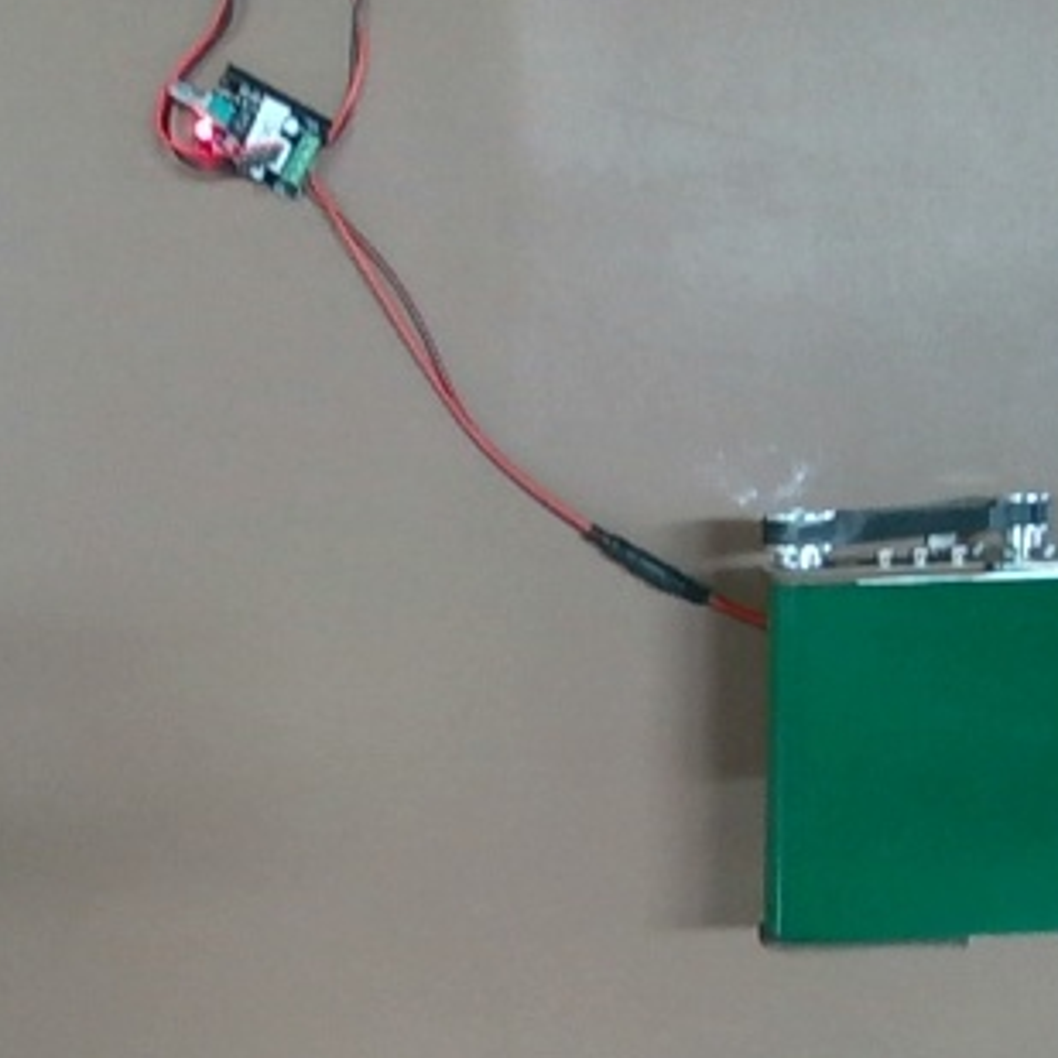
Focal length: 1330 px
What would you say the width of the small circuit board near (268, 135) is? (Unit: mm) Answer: I'd say 33 mm.
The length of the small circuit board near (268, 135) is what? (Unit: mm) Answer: Best guess, 63 mm.
